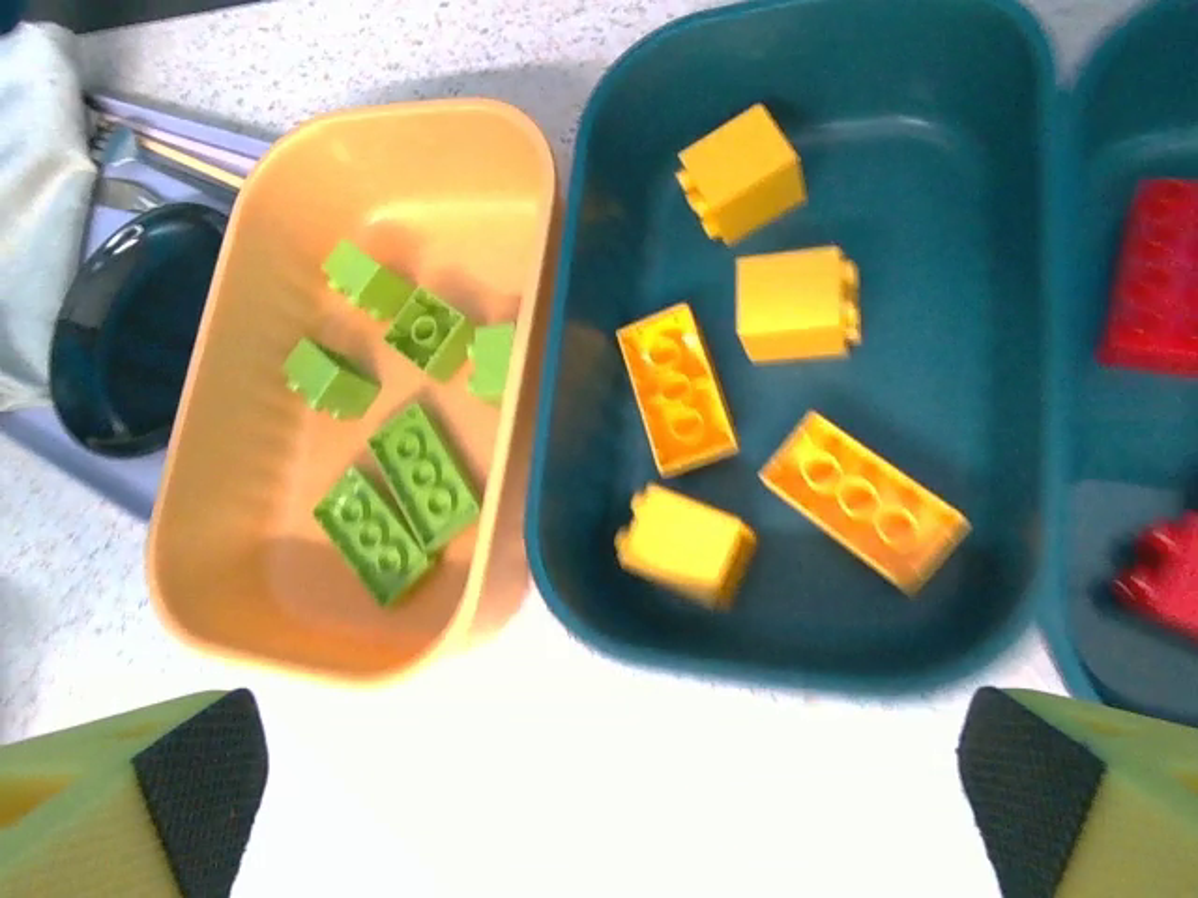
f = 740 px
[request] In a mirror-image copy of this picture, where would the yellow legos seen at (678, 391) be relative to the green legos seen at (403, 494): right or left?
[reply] Left
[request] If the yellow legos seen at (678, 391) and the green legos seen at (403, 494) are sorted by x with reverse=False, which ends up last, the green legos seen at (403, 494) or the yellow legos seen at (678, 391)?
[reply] The yellow legos
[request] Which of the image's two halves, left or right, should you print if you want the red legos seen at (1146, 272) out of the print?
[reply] Left
